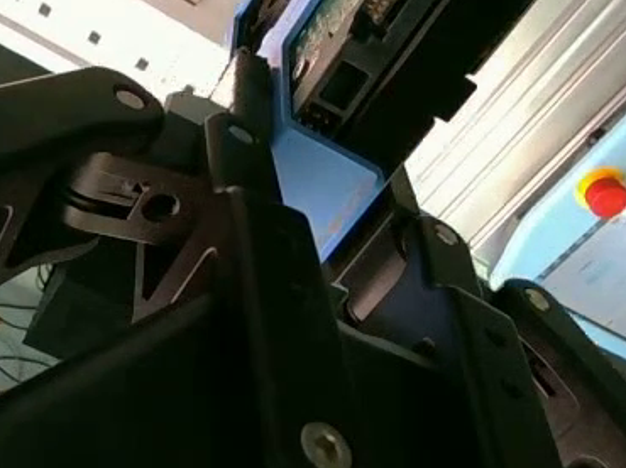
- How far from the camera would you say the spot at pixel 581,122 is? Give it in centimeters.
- 52.8 cm
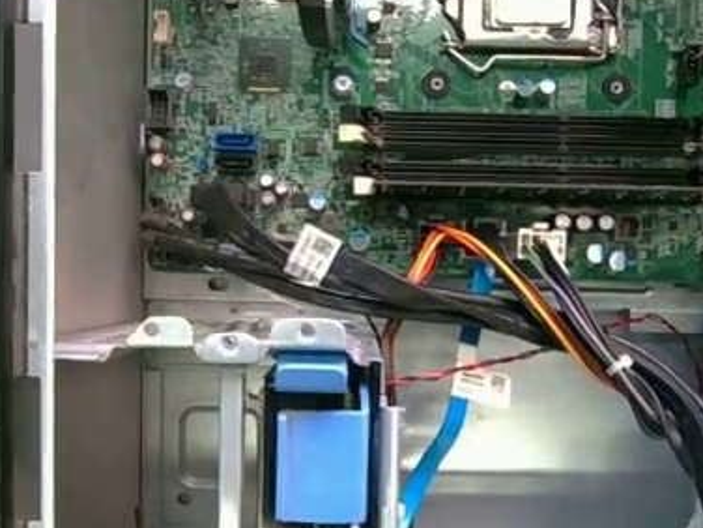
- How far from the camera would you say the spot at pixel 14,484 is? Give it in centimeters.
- 15.6 cm
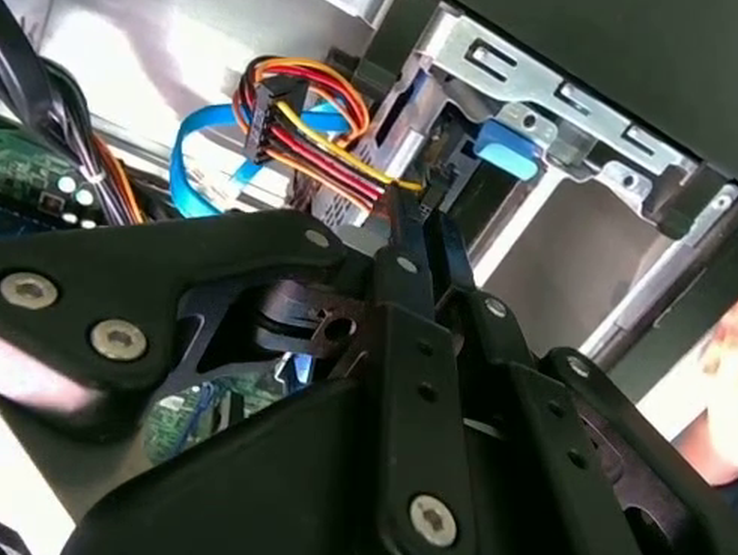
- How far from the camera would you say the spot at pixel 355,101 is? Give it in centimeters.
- 19.4 cm
